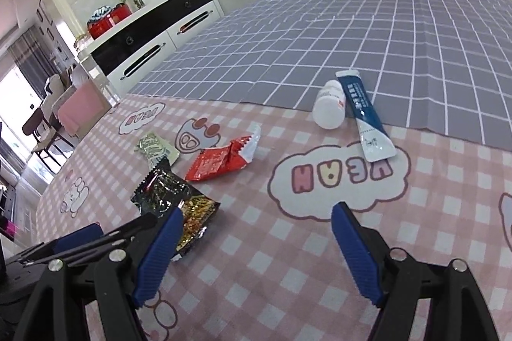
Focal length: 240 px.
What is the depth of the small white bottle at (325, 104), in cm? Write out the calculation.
Actual span: about 2.3 cm
Opposite edges: (313, 104), (345, 105)
Apparent span = sqrt((345 - 313)^2 + (105 - 104)^2) = 32 px
Distance = focal length * actual span / apparent span = 240 * 2.3 / 32 = 17.2 cm
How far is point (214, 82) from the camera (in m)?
0.309
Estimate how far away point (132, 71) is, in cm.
105.0
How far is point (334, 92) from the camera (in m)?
0.170
